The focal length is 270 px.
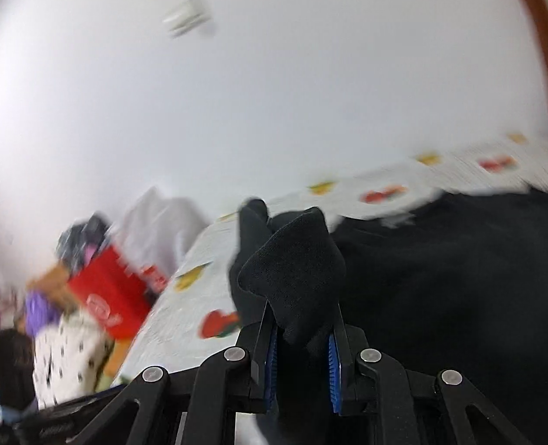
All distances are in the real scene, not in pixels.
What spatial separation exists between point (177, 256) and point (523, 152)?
858 millimetres

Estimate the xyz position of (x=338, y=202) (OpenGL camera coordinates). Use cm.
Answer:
(11.8, 3.6, -48.1)

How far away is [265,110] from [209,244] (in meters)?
0.315

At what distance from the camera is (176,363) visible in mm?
298

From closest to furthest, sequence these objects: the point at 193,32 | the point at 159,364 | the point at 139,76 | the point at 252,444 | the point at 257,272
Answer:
1. the point at 257,272
2. the point at 252,444
3. the point at 159,364
4. the point at 193,32
5. the point at 139,76

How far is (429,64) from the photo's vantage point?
1.405 ft

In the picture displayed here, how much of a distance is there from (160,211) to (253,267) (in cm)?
62.2

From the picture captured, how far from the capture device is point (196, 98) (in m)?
0.567

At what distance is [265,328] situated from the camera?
9.1 cm

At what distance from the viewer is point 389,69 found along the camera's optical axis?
459 millimetres

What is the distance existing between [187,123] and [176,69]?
14.1 cm

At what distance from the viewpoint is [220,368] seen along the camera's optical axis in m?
0.070

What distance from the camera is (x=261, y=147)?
601 millimetres

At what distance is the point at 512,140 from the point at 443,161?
0.221 m

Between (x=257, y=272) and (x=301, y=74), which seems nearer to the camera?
(x=257, y=272)

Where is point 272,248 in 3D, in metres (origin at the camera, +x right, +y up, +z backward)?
(0.000, -0.009, -0.097)

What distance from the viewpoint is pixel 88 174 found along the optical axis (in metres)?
0.730

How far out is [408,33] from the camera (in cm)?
40.7

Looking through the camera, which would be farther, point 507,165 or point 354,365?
point 507,165

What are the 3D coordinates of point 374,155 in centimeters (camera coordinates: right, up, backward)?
(22.4, 15.4, -55.8)

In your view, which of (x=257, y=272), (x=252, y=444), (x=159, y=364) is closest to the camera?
(x=257, y=272)

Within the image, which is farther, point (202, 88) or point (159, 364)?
point (202, 88)

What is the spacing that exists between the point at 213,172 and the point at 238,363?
0.621m
